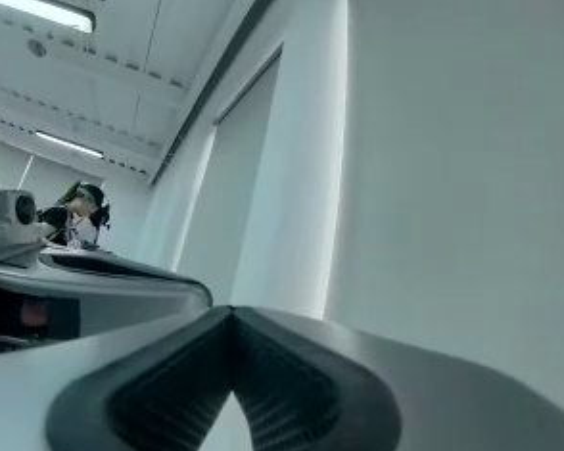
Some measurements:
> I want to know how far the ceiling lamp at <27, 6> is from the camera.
around 1115 mm
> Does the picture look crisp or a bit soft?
a bit soft and blurry
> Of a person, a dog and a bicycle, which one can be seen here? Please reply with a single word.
person
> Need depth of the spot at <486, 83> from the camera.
around 474 mm
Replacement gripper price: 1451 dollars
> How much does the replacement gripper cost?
1451 dollars
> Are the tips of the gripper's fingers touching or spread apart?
touching, so it looks closed
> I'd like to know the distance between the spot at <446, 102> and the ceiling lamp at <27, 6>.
around 2382 mm
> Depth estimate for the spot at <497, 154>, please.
around 449 mm
